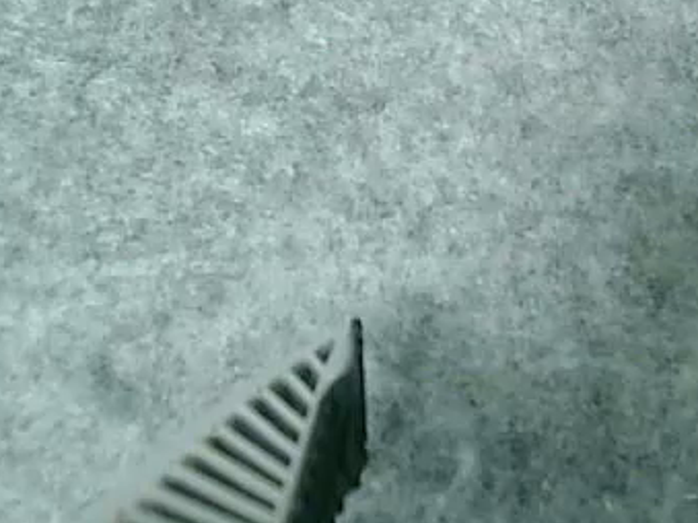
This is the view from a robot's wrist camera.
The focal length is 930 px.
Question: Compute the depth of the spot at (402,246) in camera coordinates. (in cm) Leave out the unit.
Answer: 16.1

